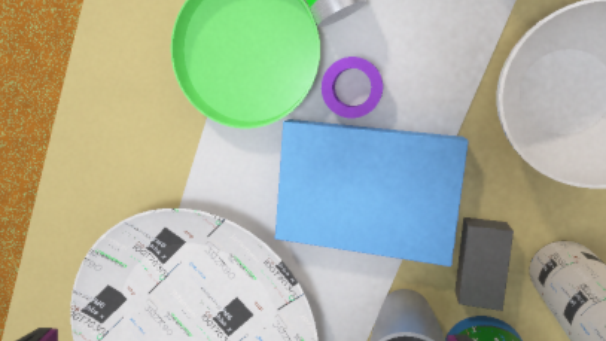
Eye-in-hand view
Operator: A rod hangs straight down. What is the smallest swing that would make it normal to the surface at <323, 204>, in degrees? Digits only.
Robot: 0
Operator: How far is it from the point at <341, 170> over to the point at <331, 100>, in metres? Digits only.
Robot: 0.059
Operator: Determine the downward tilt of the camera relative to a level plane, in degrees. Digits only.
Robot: 73
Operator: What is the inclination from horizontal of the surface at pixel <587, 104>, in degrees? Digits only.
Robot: 0
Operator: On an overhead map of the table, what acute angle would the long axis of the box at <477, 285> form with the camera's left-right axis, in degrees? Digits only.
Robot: 87
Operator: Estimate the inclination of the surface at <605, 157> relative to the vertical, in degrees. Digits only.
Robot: 26
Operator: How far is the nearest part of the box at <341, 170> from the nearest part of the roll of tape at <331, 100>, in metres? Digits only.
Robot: 0.008
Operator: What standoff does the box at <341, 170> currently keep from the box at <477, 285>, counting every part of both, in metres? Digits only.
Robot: 0.009
